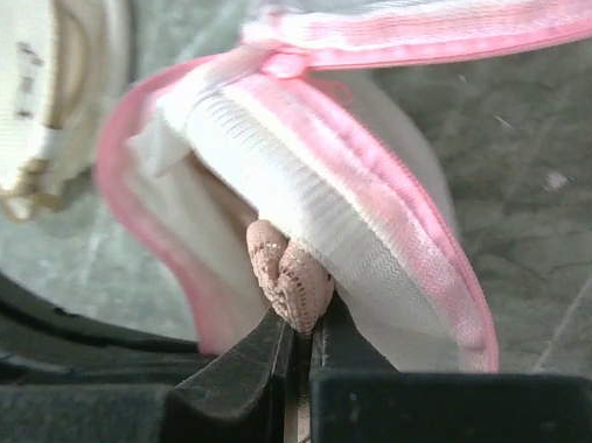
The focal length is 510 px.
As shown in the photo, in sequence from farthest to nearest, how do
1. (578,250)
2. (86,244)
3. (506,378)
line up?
(86,244)
(578,250)
(506,378)

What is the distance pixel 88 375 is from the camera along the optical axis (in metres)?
0.159

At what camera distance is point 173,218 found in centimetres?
17.6

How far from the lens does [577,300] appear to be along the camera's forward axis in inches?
6.63

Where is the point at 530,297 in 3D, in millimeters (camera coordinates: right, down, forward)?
(86, 28, 179)

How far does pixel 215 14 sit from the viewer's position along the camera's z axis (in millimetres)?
289

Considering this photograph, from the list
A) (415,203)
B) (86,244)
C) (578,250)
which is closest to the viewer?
(415,203)

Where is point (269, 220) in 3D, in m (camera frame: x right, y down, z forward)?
(-0.007, 0.000, 0.128)

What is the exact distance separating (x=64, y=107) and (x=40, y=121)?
2.2 cm

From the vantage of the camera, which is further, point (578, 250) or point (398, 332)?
point (578, 250)

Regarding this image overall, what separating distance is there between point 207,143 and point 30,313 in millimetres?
91

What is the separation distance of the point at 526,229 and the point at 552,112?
43 millimetres

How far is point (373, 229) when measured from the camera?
0.118 m

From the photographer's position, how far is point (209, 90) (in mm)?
136

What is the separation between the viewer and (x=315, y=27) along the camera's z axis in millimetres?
145

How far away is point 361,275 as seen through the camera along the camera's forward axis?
12.0 cm

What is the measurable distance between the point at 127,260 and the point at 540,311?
0.852 feet

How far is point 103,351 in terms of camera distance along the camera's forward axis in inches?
6.79

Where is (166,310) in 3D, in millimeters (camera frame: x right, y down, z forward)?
(-79, 55, 317)

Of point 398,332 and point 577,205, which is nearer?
point 398,332

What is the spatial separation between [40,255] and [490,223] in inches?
14.43

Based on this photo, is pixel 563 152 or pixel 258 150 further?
pixel 563 152
